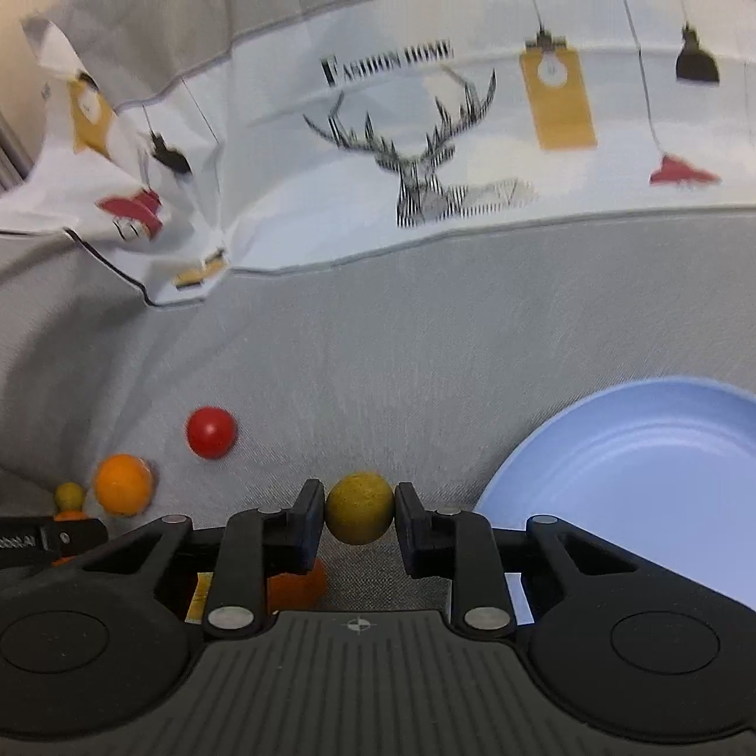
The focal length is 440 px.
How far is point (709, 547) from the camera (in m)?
0.138
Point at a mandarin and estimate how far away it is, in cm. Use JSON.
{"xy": [124, 484], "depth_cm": 23.5}
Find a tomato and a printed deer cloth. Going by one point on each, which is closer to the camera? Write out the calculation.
Tomato: pixel (210, 432), depth ≈ 24.9 cm
Printed deer cloth: pixel (423, 146), depth ≈ 38.7 cm
Comparison: 24.9 < 38.7
Closer to the camera: tomato
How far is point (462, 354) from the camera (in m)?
0.251
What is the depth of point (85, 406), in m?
0.309
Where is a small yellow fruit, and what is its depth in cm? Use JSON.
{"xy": [69, 495], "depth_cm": 26.7}
